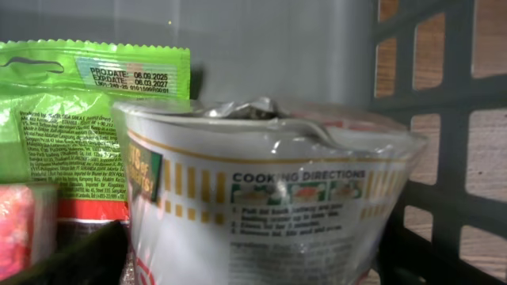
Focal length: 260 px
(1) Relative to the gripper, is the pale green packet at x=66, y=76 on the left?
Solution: yep
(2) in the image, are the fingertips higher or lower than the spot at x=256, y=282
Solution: higher
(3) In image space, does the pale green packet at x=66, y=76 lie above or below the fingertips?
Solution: above
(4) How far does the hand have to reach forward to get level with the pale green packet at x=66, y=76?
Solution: 0.038 metres
